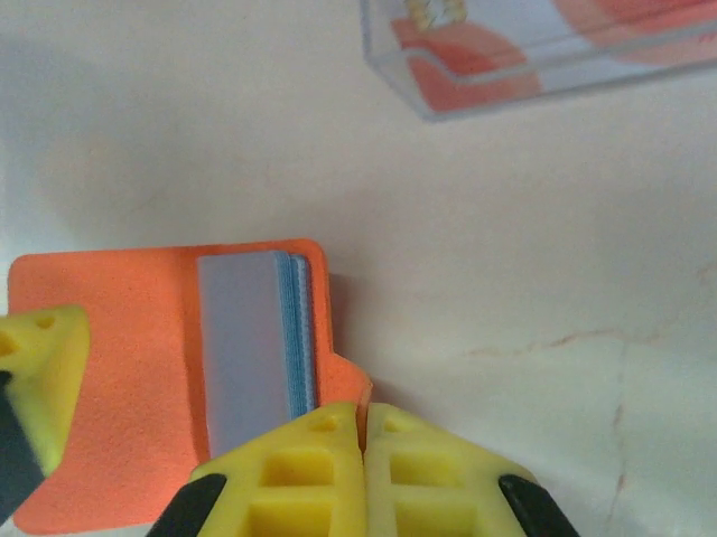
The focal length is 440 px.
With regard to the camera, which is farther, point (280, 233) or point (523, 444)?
point (280, 233)

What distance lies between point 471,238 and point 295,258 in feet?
0.154

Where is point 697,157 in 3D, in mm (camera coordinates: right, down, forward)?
(70, -23, 90)

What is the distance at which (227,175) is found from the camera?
0.540 ft

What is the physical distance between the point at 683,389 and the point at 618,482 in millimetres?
27

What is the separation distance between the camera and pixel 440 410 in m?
0.124

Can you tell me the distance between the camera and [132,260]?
0.159 metres

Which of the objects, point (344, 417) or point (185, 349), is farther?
point (185, 349)

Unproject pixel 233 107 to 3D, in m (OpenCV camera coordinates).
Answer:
(-0.045, -0.059, 0.161)

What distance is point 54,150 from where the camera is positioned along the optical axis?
237mm

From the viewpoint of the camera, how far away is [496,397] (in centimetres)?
11.5

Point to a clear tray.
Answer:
[413, 82]

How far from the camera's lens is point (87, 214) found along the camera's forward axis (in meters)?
0.222

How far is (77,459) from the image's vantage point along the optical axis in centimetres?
15.2

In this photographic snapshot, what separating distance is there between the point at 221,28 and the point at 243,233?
0.252ft

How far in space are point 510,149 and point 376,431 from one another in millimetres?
76

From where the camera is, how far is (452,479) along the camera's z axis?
70 mm
